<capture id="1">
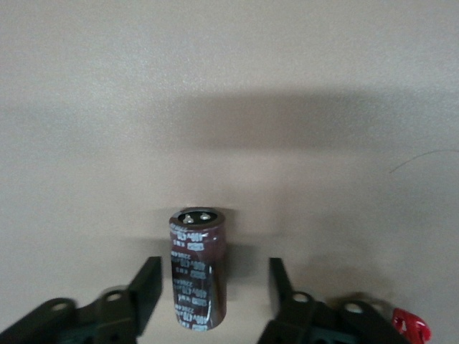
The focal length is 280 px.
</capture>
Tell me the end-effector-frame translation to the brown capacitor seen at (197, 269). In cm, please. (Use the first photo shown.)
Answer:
left by 0.7, up by 1.5, back by 2.1
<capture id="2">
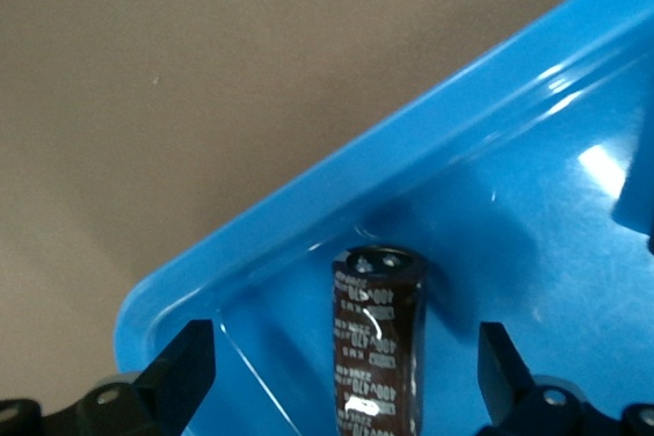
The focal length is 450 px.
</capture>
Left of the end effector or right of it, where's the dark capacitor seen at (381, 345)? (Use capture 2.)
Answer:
right
